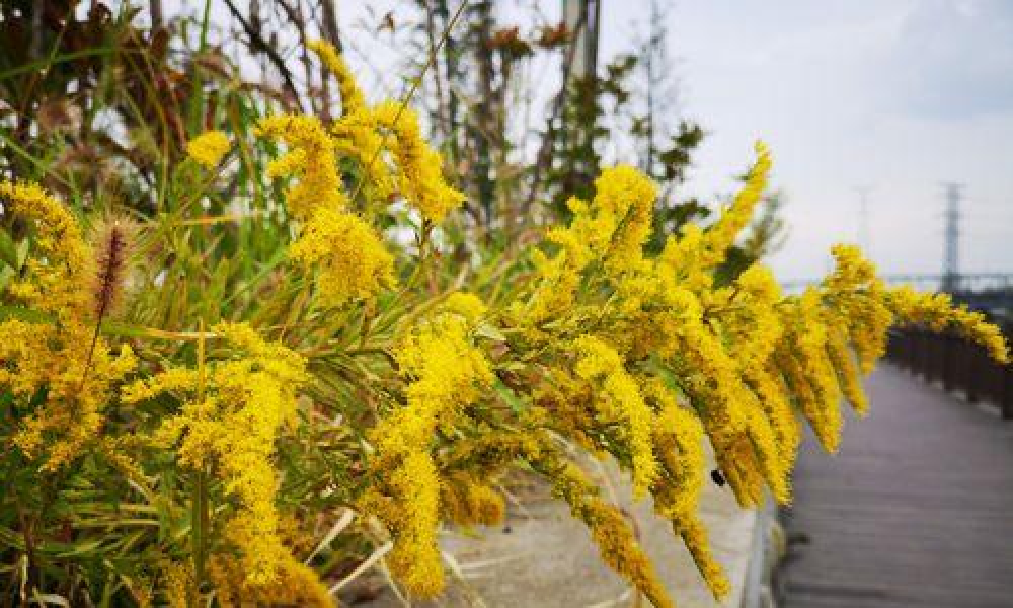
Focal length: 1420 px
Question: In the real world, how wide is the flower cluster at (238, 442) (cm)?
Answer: 7.0 centimeters

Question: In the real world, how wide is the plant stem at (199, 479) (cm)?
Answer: 0.5 centimeters

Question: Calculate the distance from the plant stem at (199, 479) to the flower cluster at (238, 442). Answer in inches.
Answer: 2.5 inches

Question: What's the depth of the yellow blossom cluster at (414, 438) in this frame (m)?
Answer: 0.725 meters

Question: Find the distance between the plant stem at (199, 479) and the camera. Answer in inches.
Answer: 28.9 inches

